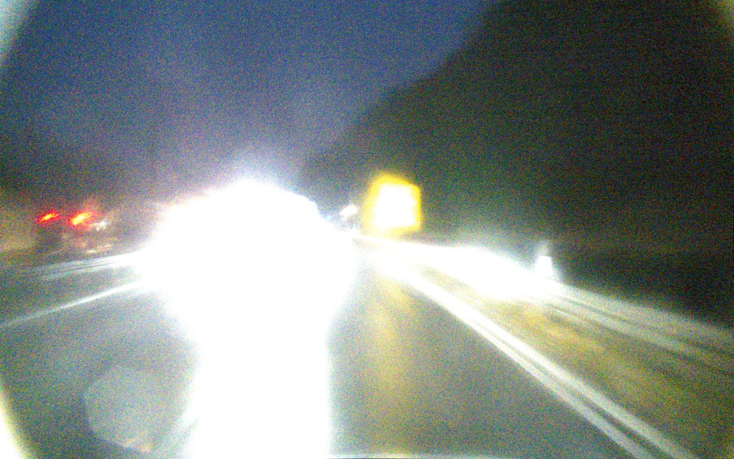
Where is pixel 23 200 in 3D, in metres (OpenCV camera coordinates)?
(-44.59, -3.07, 78.65)

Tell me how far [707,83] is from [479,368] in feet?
34.7

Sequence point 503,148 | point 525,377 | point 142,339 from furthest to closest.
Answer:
point 503,148 → point 142,339 → point 525,377

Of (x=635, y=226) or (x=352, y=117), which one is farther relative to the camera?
(x=352, y=117)

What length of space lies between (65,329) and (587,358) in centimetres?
799

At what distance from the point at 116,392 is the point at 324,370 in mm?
2169

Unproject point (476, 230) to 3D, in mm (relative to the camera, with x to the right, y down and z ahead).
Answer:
(4511, 200, 26950)

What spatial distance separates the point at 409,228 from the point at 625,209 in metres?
29.9

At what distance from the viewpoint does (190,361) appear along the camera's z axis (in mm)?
7257

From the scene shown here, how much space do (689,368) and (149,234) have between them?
3475cm

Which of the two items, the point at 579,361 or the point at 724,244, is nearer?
the point at 579,361

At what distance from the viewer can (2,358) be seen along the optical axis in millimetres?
7352

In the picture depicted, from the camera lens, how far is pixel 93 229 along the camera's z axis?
35.1 metres

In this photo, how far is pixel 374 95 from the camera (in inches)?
1742

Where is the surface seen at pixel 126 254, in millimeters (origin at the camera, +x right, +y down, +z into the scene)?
(-14279, 1586, 35783)

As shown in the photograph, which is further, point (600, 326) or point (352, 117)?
point (352, 117)

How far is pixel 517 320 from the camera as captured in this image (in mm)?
9037

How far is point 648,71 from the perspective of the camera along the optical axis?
16747 mm

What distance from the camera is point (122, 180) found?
3569cm

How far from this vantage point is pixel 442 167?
4457 centimetres

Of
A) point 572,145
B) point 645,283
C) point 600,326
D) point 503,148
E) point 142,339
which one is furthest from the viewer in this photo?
point 503,148

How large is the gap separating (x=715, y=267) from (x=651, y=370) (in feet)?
16.2

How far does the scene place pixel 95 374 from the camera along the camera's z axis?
650cm
